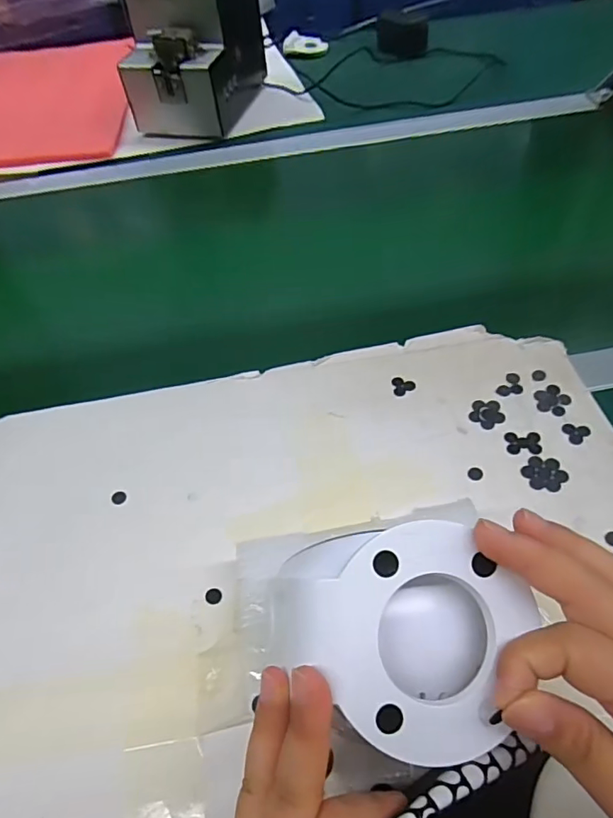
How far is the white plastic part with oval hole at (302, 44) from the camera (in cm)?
81.4
